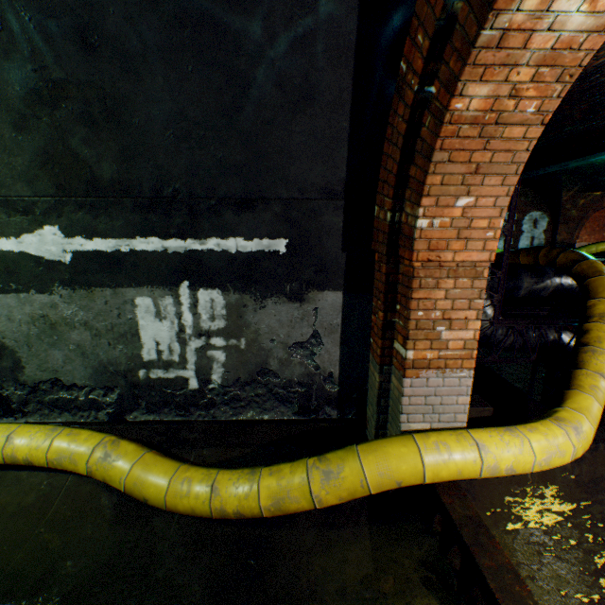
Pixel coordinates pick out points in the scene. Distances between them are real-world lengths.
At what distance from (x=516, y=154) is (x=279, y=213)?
1.97m

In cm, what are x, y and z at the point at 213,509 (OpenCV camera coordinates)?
(-81, 187, 273)

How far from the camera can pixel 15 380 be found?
3.46 metres

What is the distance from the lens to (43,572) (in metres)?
2.52

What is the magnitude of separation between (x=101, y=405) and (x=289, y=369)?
2256 millimetres

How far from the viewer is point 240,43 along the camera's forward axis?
218 centimetres

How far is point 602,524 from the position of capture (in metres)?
2.93

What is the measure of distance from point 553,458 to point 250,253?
3419mm

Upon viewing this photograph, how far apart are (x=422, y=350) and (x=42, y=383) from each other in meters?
4.17

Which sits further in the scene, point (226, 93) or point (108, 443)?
point (108, 443)

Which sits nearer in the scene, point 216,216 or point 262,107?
point 262,107

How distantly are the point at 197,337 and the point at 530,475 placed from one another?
4.00 meters

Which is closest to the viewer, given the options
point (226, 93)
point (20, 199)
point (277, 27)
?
point (277, 27)

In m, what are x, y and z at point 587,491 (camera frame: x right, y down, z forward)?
(3.03, 2.00, 3.21)

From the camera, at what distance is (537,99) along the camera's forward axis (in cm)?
191

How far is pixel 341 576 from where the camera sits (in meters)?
2.51

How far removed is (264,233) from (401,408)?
86.3 inches

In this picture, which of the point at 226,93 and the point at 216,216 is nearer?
the point at 226,93

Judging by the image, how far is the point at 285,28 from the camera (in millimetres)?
2117

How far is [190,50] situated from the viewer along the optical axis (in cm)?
221

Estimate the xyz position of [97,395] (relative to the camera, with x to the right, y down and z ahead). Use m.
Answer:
(-2.39, 1.09, 3.53)

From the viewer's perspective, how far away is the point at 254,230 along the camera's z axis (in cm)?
309

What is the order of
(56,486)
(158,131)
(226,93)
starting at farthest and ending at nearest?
(56,486) → (158,131) → (226,93)
